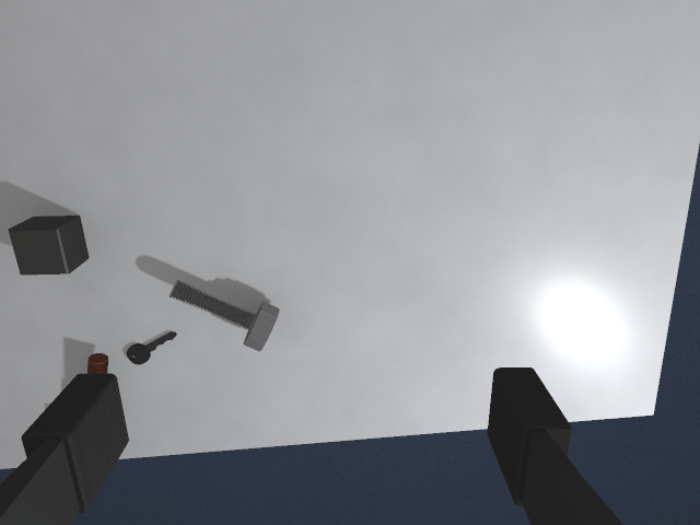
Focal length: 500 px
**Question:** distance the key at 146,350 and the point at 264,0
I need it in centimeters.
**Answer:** 29.6 centimetres

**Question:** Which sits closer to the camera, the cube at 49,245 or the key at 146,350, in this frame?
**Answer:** the cube

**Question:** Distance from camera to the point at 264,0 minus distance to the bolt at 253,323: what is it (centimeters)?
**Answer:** -5.9 centimetres

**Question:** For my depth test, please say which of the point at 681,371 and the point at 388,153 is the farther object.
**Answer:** the point at 681,371

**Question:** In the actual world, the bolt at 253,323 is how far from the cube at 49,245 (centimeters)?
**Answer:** 15.8 centimetres

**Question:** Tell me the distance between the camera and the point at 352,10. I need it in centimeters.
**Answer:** 34.9 centimetres

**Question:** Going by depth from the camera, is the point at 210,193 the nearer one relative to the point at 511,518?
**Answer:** yes

